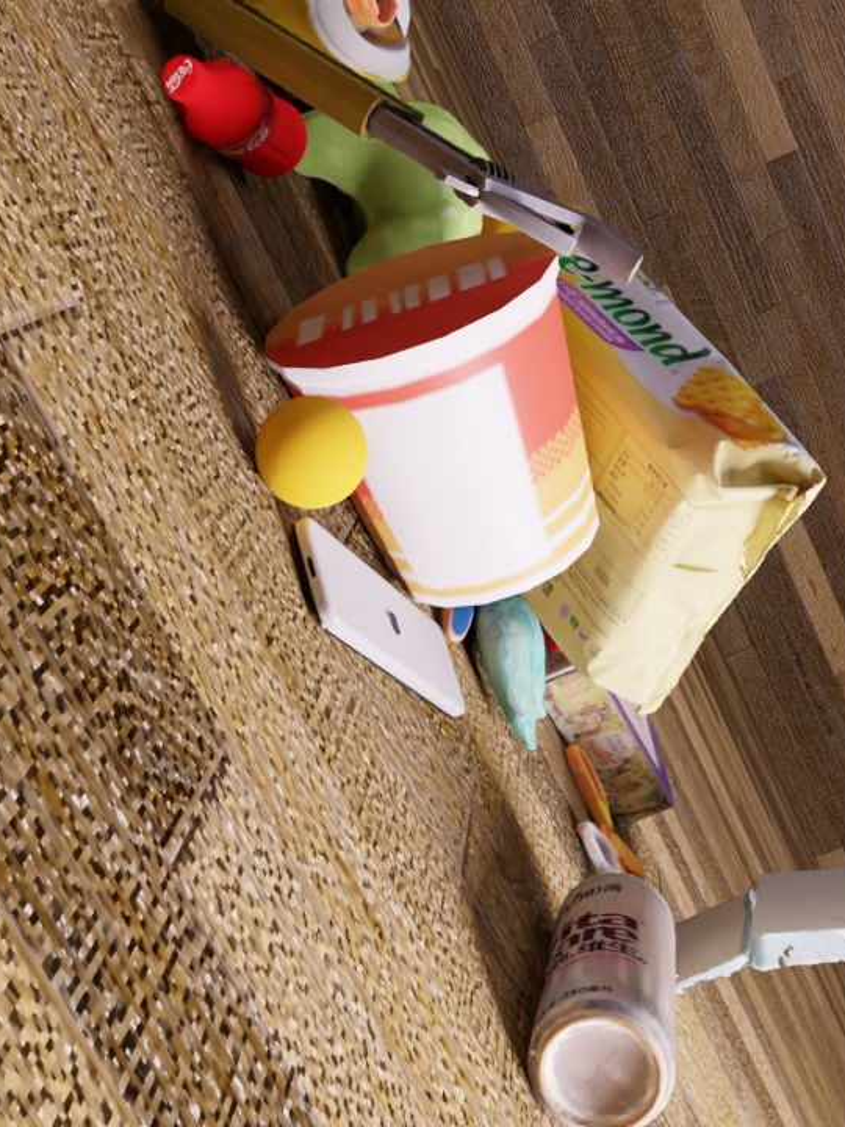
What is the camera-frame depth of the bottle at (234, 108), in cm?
62.2
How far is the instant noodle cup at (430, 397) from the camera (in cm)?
60.9
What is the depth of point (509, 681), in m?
0.724
